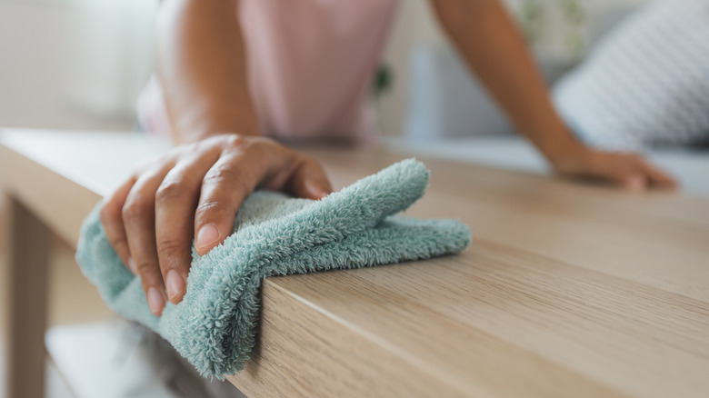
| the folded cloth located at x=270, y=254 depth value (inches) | 17.9 |
